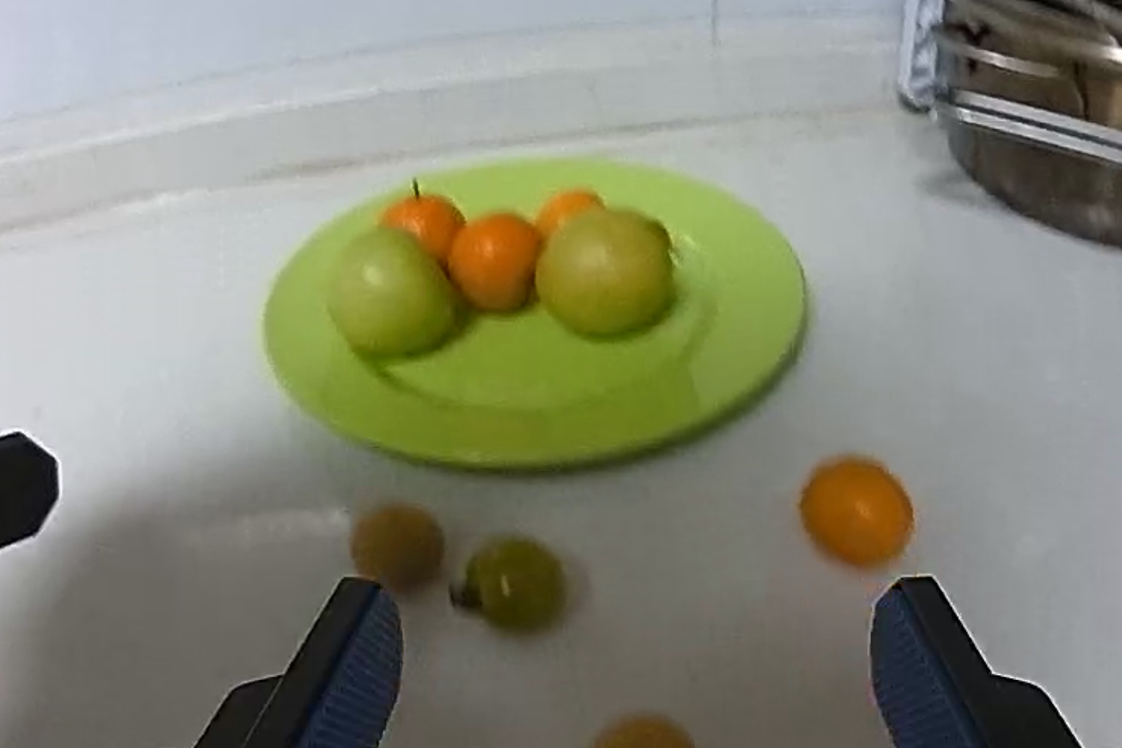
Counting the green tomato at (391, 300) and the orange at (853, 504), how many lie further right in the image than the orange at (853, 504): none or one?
none
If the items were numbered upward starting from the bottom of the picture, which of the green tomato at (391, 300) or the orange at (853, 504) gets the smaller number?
the orange
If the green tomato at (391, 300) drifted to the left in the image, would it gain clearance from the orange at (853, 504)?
yes
